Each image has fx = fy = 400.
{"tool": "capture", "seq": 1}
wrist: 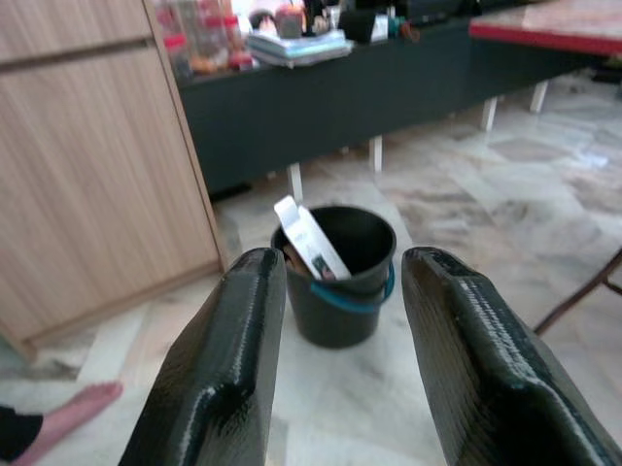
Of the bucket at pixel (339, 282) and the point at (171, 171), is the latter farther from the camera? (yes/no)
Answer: yes
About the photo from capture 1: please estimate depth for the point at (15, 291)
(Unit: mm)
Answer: It's about 930 mm away.
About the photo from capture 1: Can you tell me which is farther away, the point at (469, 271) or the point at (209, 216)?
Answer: The point at (209, 216) is further away.
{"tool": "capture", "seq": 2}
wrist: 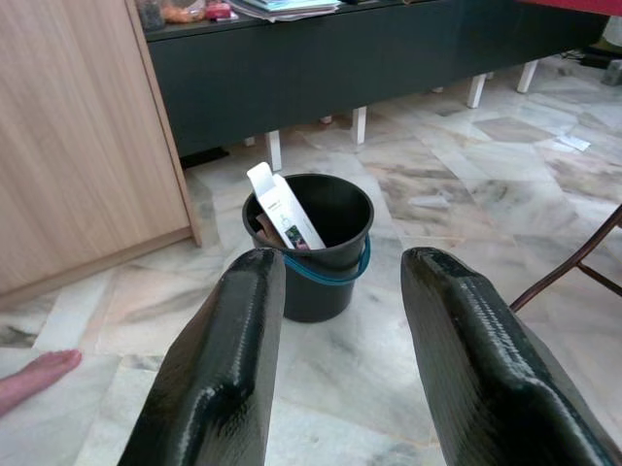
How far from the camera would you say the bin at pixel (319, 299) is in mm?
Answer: 894 mm, roughly.
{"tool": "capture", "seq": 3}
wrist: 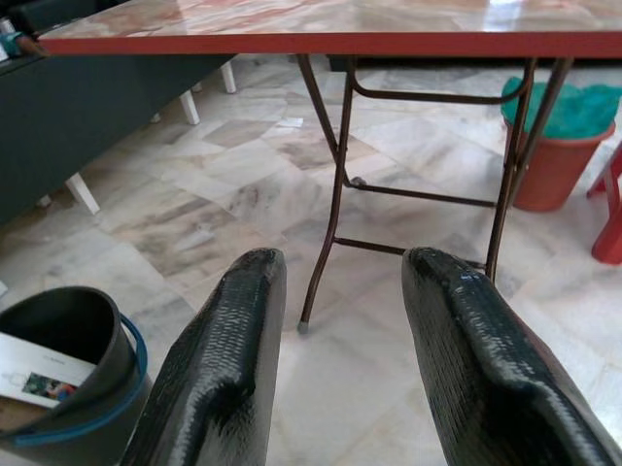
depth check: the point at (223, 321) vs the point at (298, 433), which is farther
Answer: The point at (298, 433) is the farther one.
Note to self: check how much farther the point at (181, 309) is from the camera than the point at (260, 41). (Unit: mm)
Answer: The gap is 672 mm.
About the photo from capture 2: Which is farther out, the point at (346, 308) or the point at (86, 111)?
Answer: The point at (346, 308) is more distant.
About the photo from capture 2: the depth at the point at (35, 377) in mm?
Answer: Approximately 839 mm.
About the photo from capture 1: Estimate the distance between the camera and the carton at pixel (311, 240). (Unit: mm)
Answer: Approximately 973 mm.
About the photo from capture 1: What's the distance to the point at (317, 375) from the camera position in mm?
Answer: That's 936 mm.
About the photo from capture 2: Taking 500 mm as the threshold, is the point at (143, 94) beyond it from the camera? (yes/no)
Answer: yes
